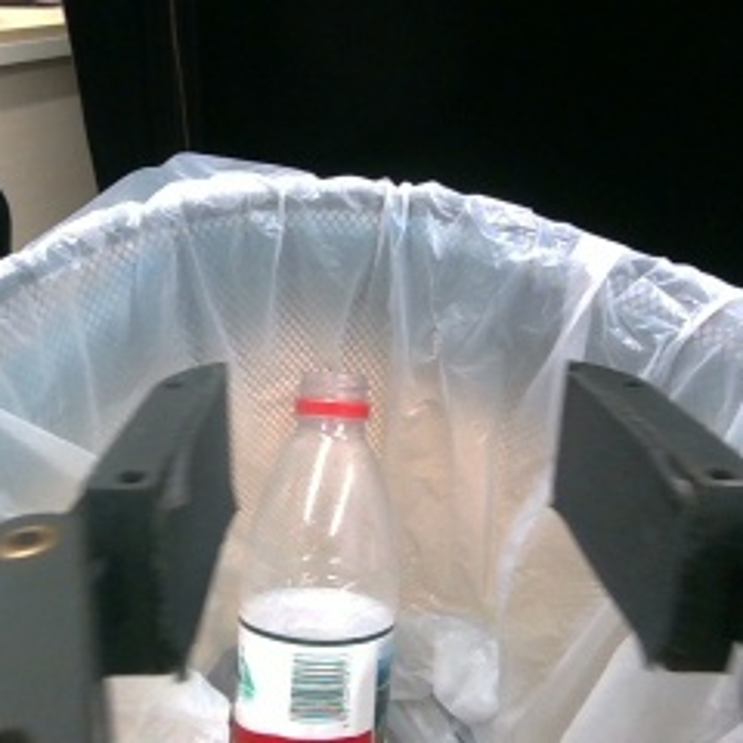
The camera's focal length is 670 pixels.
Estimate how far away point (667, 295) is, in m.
0.216
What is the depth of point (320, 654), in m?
0.251
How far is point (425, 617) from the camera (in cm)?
34.4
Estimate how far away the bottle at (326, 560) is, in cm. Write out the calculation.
Actual size ≈ 6.0 cm
Edges: (247, 554), (395, 567)
Size in pixels = √((395 - 247)² + (567 - 554)²) = 149 px
Distance = focal length × actual size / size in pixels = 670 × 6.0 / 149 = 27.0 cm
